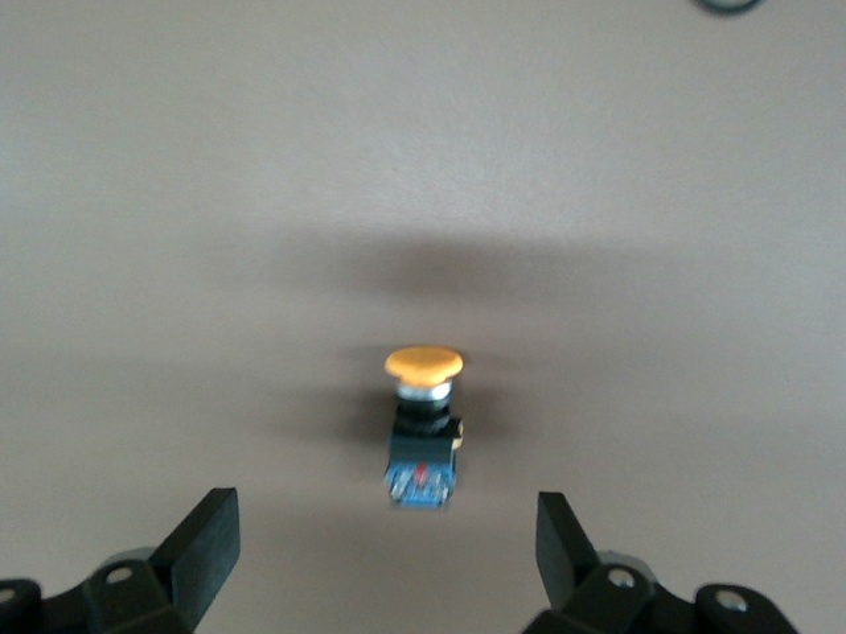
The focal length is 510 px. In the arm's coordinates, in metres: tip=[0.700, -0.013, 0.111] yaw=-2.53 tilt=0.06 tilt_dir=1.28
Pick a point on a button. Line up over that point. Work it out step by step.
Button: pixel (423, 428)
Where the gripper would land: (412, 406)
Offset right in the picture ≈ 0.006 m
Offset up in the picture ≈ -0.010 m
Picture right, in the arm's axes = (cos(yaw), sin(yaw)) = (cos(-2.53), sin(-2.53)) = (-0.819, -0.574)
Picture up, in the arm's axes = (-sin(yaw), cos(yaw)) = (0.574, -0.819)
Move = offset right × picture right + offset up × picture up = 0.006 × (-0.819, -0.574) + (-0.010) × (0.574, -0.819) = (-0.011, 0.005) m
Goal = tip + move = (0.700, -0.013) + (-0.011, 0.005) = (0.689, -0.008) m
Distance to move = √((-0.011)² + 0.005²) = 0.012 m
Already lined up (within 0.02 m)? 0.012 < 0.02, so yes
